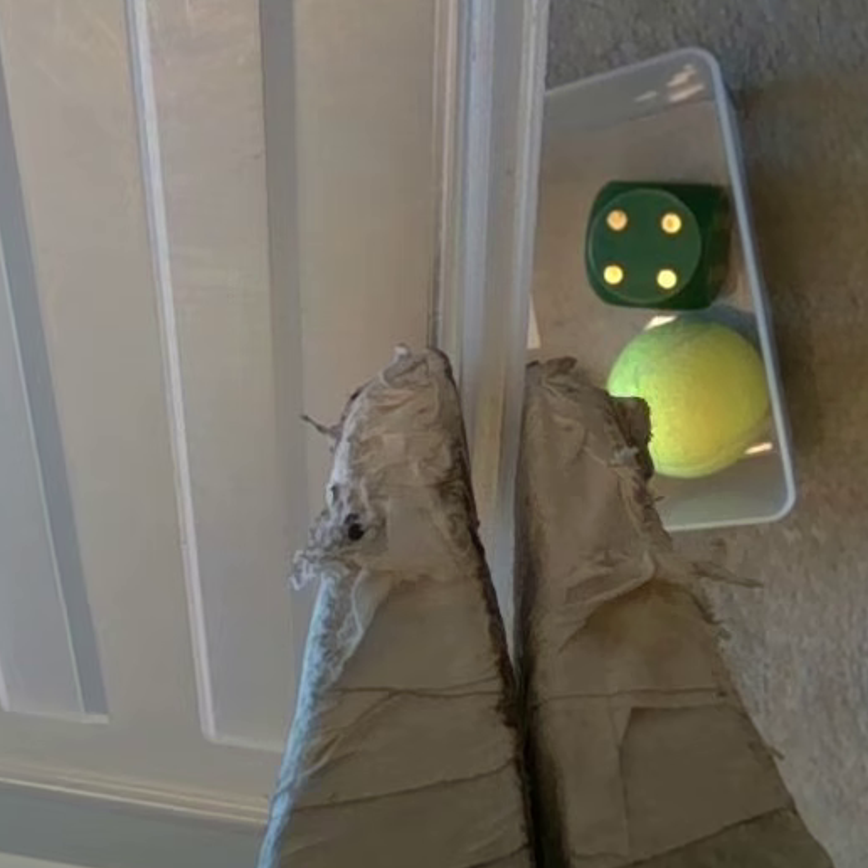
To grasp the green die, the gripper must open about six centimetres.
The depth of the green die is forty-four centimetres.
